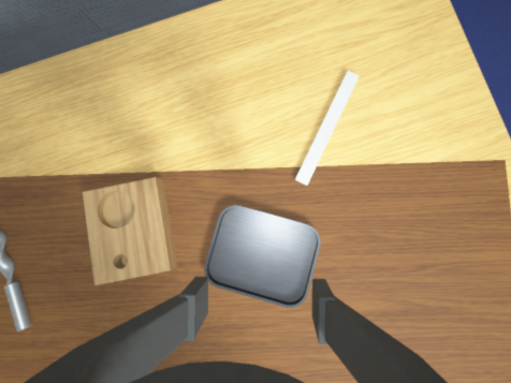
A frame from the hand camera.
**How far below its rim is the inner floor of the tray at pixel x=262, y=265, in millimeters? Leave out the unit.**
9

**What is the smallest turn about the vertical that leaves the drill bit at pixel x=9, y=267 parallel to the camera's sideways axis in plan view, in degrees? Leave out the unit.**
69

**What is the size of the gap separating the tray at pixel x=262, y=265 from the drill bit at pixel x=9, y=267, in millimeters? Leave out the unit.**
178

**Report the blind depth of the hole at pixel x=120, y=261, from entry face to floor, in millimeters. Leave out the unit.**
14

